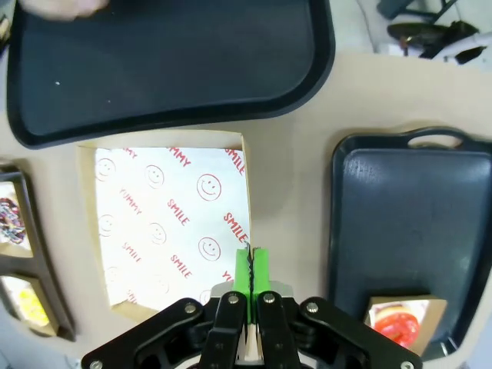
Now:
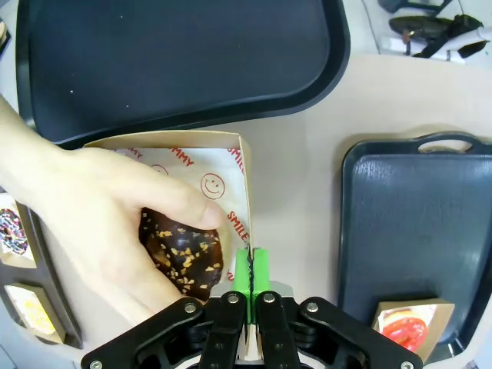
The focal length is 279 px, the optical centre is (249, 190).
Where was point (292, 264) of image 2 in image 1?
[284, 256]
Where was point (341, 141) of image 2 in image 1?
[332, 135]
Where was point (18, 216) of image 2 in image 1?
[16, 205]
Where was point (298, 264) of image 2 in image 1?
[290, 256]
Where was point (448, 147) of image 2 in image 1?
[439, 143]
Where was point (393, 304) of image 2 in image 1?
[385, 299]
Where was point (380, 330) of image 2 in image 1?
[373, 326]
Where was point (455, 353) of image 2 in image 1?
[448, 352]
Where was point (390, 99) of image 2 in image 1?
[381, 96]
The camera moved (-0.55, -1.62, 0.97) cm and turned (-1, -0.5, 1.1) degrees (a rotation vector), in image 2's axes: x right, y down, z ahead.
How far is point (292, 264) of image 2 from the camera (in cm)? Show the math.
Match in image 1: (284, 256)
Lens distortion: small
Corrected for the turn = (284, 256) rotated by (1, 0.5, -1.1) degrees = (288, 250)
Parallax in y = 250 - 264 = -14 px
Pixels from centre = 250 - 190 = 60 px
Depth = (focal length · move down - pixels from centre · move ahead) / parallax = (279 · (-1.62) - 60 · 0.97) / (-14) = (-451.98 - 58.2) / (-14) = -510.18 / (-14) = 36.4 cm
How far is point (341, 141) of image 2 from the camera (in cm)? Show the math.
Match in image 1: (332, 135)
Lens distortion: small
Corrected for the turn = (332, 135) rotated by (1, 0.5, -1.1) degrees = (334, 128)
Parallax in y = 128 - 141 = -13 px
Pixels from centre = 128 - 190 = -62 px
Depth = (focal length · move down - pixels from centre · move ahead) / parallax = (279 · (-1.62) - (-62) · 0.97) / (-13) = (-451.98 - (-60.14)) / (-13) = -391.84 / (-13) = 30.1 cm
